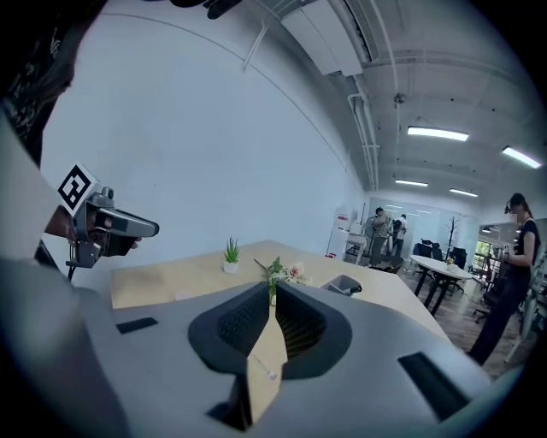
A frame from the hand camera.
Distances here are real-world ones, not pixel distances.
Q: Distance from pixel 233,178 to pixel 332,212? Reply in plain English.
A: I'd say 2.03 meters.
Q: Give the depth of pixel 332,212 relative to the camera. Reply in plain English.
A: It's about 2.31 meters away.
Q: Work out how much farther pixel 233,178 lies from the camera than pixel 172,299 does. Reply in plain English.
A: Roughly 0.59 meters farther from the camera.
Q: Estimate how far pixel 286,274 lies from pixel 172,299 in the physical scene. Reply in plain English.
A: approx 0.34 meters
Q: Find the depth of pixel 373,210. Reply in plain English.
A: 3.86 meters, roughly.
